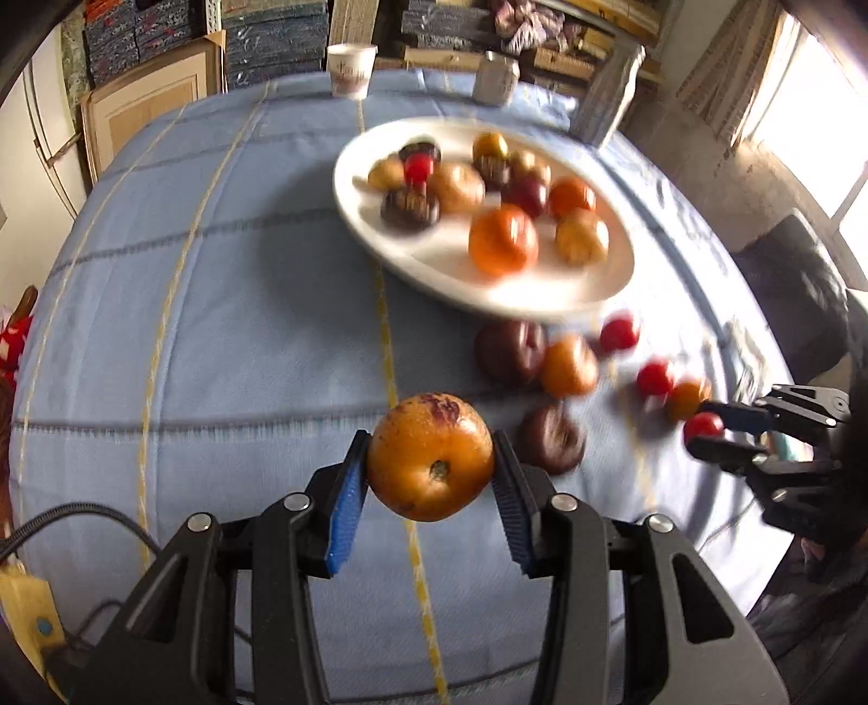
Q: Range to the blue checked tablecloth at (217,326)?
A: 0.184 meters.
Q: Which sits further from the lens, the pale jar at (495,77) or the mottled orange fruit at (430,459)?
A: The pale jar.
Q: How wide is the mottled orange fruit at (430,459) from the gripper's point of view?
A: 0.044 meters.
